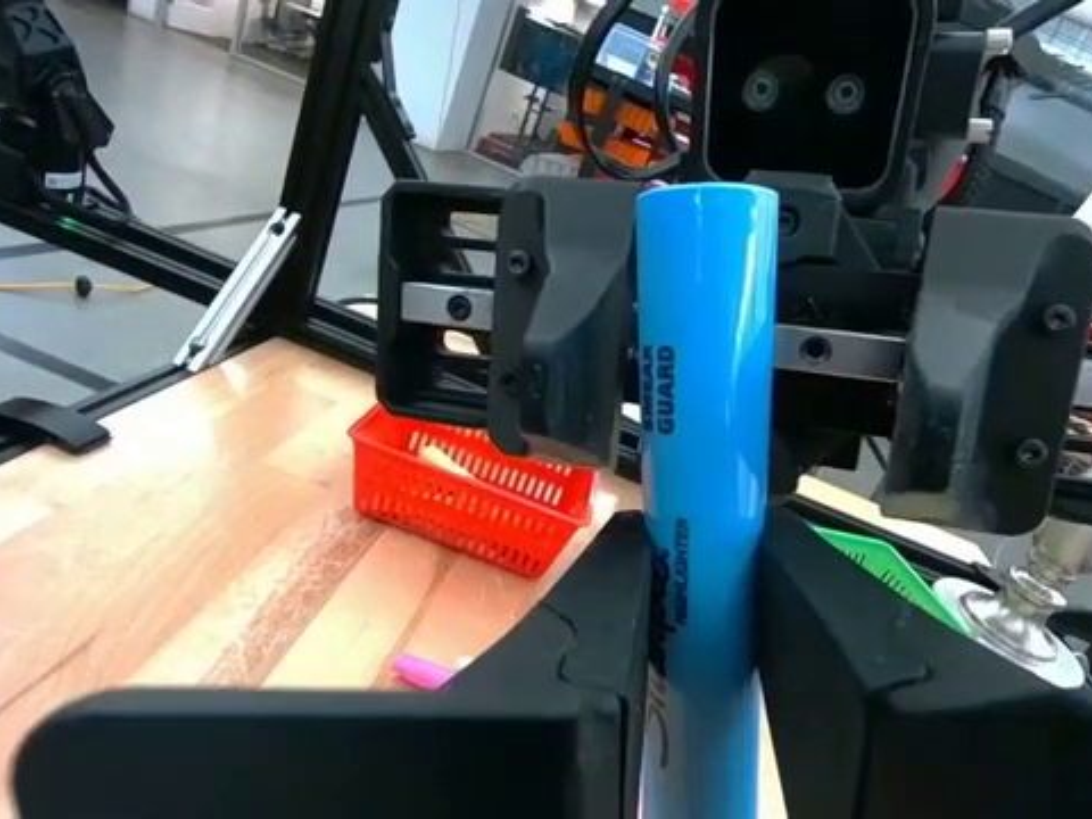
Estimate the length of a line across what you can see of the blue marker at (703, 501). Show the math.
Real span ~ 1.5 cm
Edges: (644, 501), (765, 501)
Span in the image = 765 - 644 = 121 px
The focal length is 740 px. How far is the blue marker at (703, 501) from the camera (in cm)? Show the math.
Distance from the camera = focal length * real span / span in the image = 740 * 1.5 / 121 = 9.2 cm
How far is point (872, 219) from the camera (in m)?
0.166
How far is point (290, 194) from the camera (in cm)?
57.6
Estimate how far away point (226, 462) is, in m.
0.447
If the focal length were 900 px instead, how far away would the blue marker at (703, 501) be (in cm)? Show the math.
Distance from the camera = focal length * real span / span in the image = 900 * 1.5 / 121 = 11.2 cm
